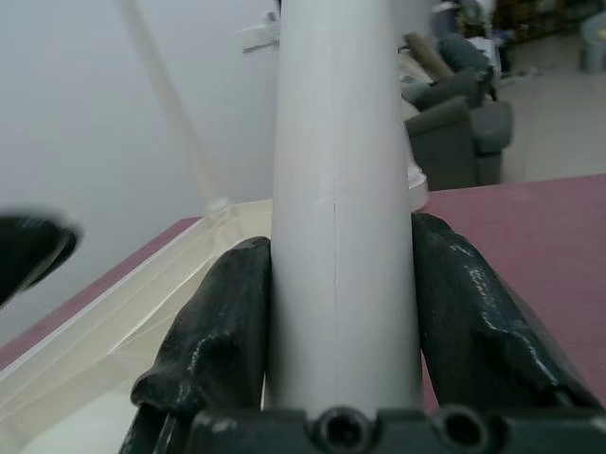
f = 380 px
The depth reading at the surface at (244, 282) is 7.0 centimetres.
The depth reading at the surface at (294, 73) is 9.0 centimetres.
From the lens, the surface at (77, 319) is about 39.7 centimetres away.
